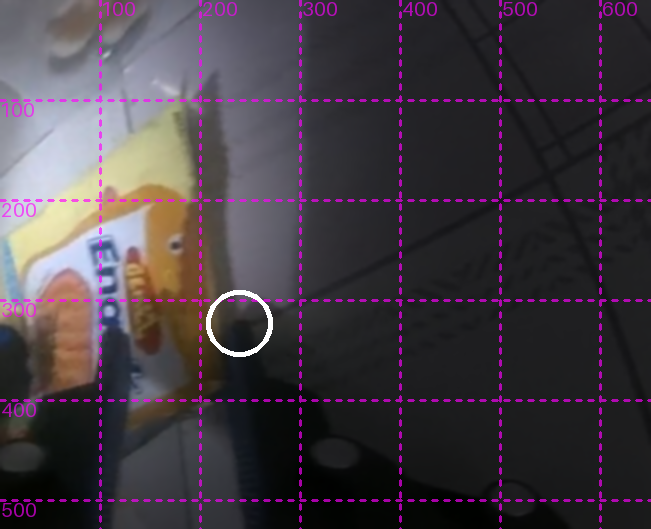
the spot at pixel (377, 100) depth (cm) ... 13
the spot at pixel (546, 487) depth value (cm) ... 9
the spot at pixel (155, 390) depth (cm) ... 13
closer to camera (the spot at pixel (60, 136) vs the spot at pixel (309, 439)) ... spot at pixel (309, 439)
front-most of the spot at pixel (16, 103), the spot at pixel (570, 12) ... spot at pixel (570, 12)
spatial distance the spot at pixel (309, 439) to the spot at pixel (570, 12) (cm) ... 10
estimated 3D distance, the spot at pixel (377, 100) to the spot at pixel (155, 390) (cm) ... 9
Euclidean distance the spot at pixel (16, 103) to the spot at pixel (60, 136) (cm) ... 5
